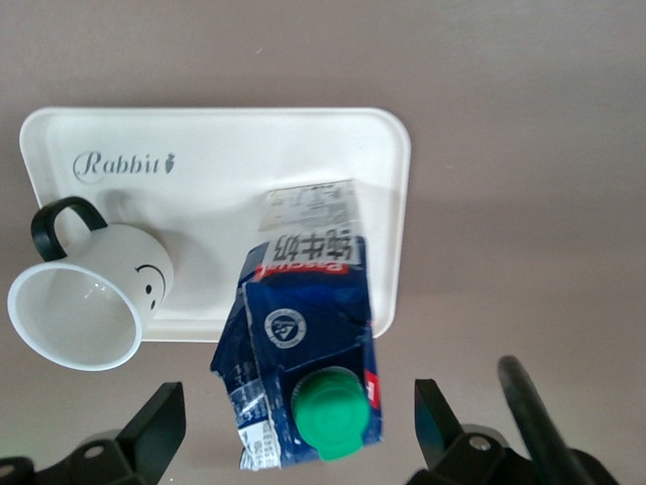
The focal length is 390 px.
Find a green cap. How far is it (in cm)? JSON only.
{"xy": [330, 408], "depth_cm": 15.4}
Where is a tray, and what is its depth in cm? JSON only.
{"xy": [187, 176], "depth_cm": 32.3}
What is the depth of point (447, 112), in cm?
30.5
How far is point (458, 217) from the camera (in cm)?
34.3
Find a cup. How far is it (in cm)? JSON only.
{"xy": [82, 307], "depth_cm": 31.2}
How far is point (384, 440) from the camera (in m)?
0.465
